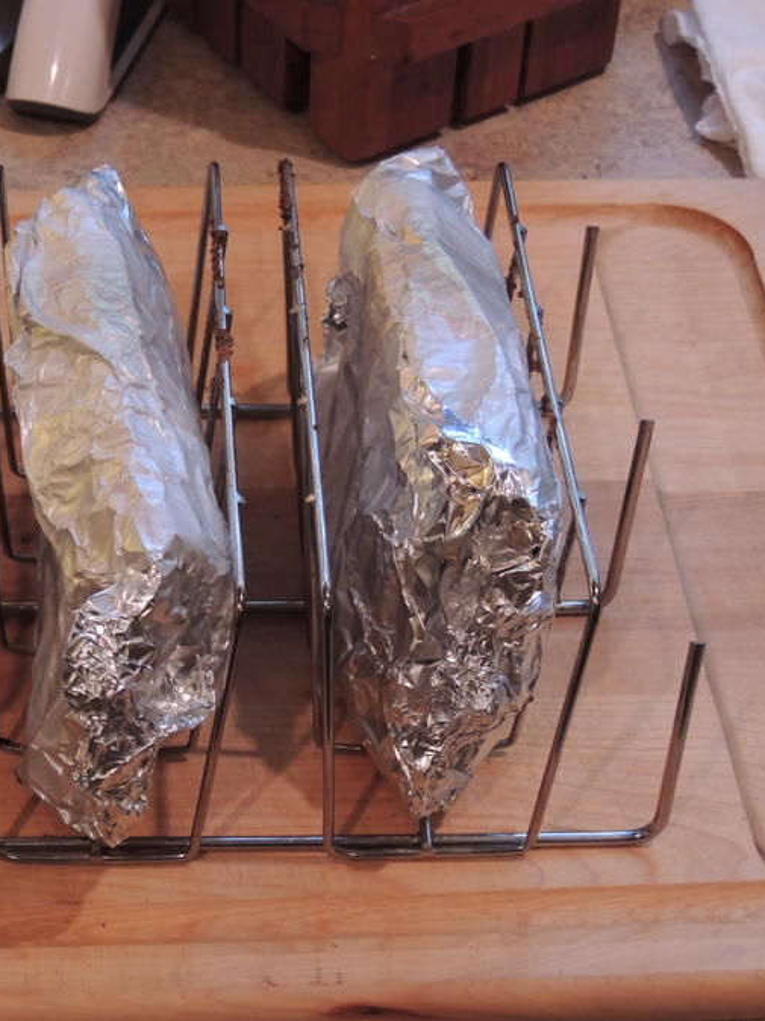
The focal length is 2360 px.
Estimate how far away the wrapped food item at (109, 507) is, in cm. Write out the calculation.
Edge pixels: (100, 165), (126, 837)
Physical size ~ 20.8 cm
Apparent size = sqrt((126 - 100)**2 + (837 - 165)**2) = 673 px
Distance from the camera = focal length * physical size / apparent size = 2360 * 20.8 / 673 = 72.9 cm
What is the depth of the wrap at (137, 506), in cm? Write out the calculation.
Edge pixels: (104, 165), (125, 839)
Physical size ~ 20.8 cm
Apparent size = sqrt((125 - 104)**2 + (839 - 165)**2) = 674 px
Distance from the camera = focal length * physical size / apparent size = 2360 * 20.8 / 674 = 72.8 cm
